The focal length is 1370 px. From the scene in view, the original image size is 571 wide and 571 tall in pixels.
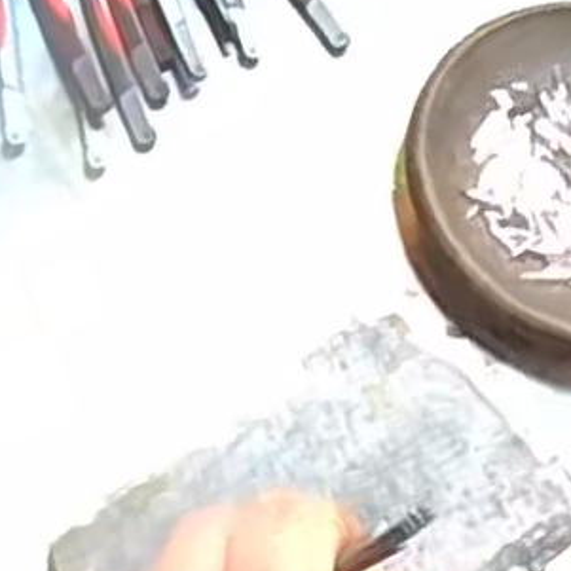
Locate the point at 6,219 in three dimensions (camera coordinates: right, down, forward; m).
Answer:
(-0.084, -0.020, 0.409)

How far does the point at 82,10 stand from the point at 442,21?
114 mm

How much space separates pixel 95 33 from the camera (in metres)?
0.434

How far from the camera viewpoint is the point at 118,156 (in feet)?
1.379

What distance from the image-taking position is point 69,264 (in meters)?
0.407

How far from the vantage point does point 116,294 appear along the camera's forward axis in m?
0.405

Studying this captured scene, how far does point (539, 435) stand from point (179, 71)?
15.6 cm

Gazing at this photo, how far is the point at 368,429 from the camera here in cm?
35.6

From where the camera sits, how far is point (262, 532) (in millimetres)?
256

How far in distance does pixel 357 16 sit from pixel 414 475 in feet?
0.541

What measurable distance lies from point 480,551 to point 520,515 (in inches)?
0.55

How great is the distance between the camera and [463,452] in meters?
0.356

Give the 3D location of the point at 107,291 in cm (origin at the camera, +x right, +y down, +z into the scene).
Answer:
(-5.3, 0.2, 40.6)

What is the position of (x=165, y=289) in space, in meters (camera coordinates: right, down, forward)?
(-0.036, 0.001, 0.407)

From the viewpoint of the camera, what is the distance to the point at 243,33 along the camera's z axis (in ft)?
1.451

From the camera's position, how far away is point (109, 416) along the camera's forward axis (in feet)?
1.286
